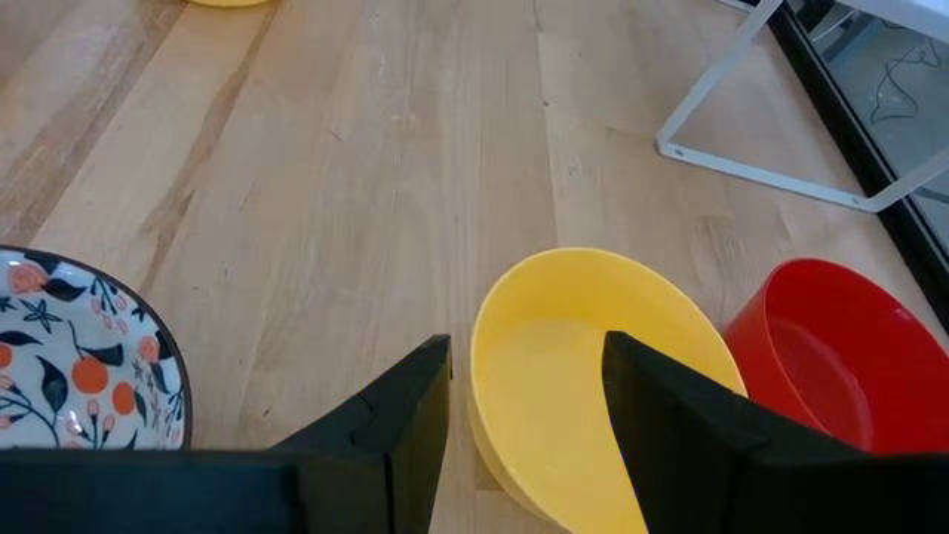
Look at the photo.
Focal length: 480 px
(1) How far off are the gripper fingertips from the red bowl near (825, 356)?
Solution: 26.9 cm
